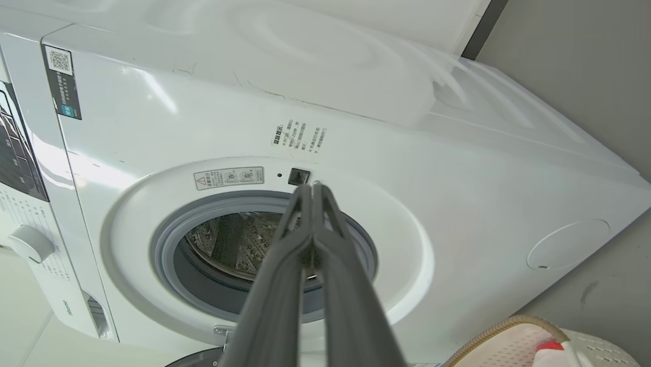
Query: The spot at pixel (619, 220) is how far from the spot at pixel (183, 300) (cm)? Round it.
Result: about 67 centimetres
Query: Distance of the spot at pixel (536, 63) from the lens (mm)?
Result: about 652 millimetres
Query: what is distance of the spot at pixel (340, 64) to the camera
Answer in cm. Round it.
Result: about 39 centimetres
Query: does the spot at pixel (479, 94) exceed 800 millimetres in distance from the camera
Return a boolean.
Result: false
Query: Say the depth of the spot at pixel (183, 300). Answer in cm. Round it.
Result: about 51 centimetres
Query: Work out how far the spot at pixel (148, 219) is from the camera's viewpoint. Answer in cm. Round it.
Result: about 38 centimetres
